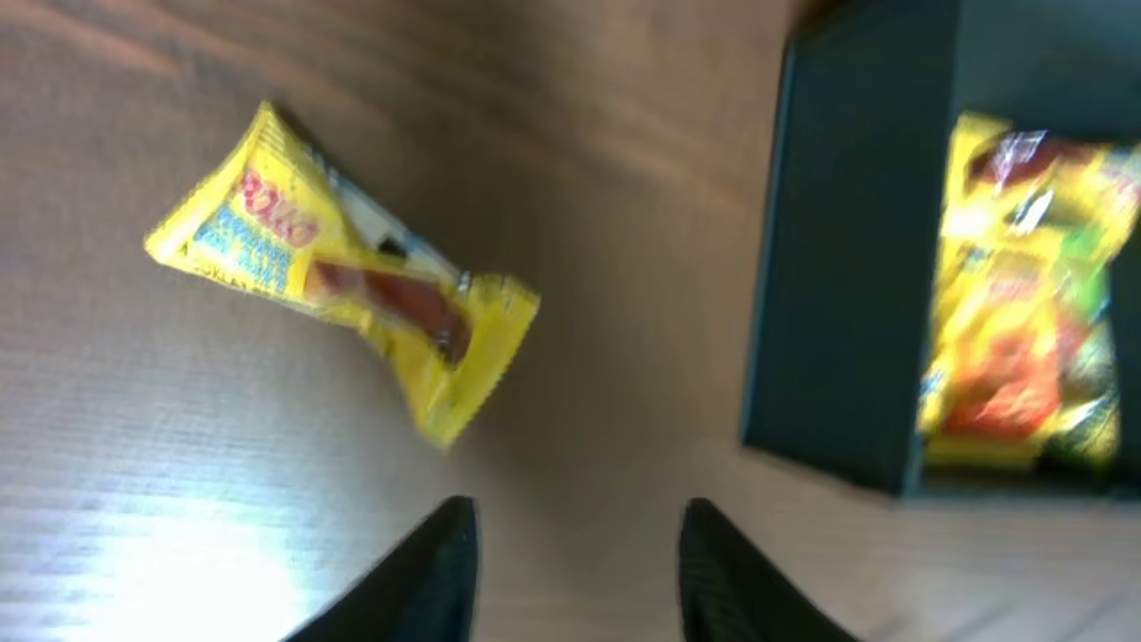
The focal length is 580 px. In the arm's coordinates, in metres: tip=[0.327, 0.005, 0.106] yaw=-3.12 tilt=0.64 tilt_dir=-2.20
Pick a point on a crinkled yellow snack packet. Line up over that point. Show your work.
Crinkled yellow snack packet: at (275, 230)
Where the gripper would land: (460, 447)
Error right in the image ~ -0.050 m
Error up in the image ~ 0.060 m
Image right, in the arm's axes = (cos(yaw), sin(yaw)) = (cos(-3.12), sin(-3.12)) = (-1.000, -0.022)
Image up, in the arm's axes = (-sin(yaw), cos(yaw)) = (0.022, -1.000)
Move = error right * image right + error up * image up = -0.050 * (-1.000, -0.022) + 0.060 * (0.022, -1.000) = (0.051, -0.059) m
Goal = tip + move = (0.327, 0.005) + (0.051, -0.059) = (0.378, -0.054) m
Distance to move = sqrt(0.051**2 + (-0.059)**2) = 0.078 m
Lined up before moving (within 0.02 m)? 0.078 >= 0.02, so no
